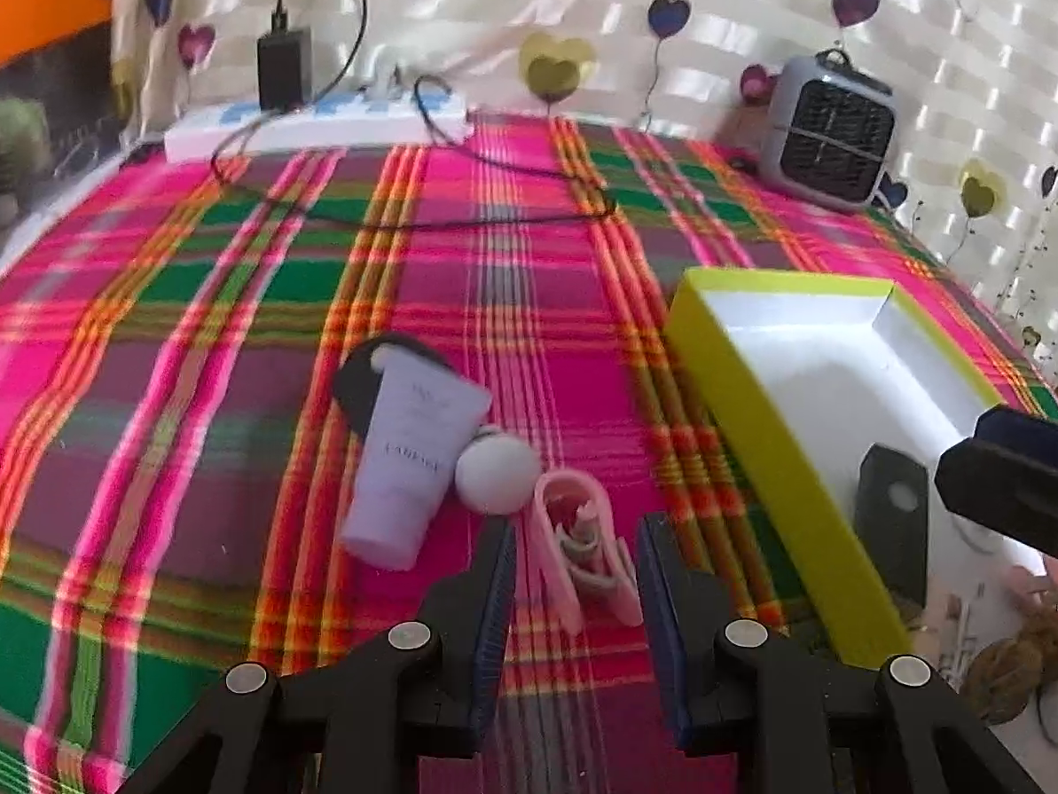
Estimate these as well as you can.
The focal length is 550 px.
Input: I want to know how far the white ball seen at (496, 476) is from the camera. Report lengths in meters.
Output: Around 0.155 meters.
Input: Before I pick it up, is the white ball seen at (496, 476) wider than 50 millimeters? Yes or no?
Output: no
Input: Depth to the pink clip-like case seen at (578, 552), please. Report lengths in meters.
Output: It's about 0.150 meters away.
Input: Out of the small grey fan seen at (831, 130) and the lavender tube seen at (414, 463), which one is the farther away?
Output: The farther one is the small grey fan.
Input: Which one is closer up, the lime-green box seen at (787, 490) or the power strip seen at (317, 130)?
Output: The lime-green box is nearer.
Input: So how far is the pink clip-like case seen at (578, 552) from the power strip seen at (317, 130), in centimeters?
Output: 37.1 centimeters or so.
